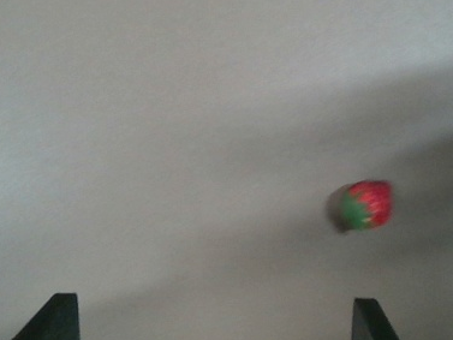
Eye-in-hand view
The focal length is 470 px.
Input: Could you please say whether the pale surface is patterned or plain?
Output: Plain, with soft shadows
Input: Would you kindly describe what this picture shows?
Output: A red strawberry with a green top lies on a plain grey surface, with two dark gripper fingertips visible at the bottom edge.
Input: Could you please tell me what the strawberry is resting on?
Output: A plain, pale grey surface
Input: teleop here, will the strawberry @ (365, 204) fit between the pads at 20 mm open?
Output: No.
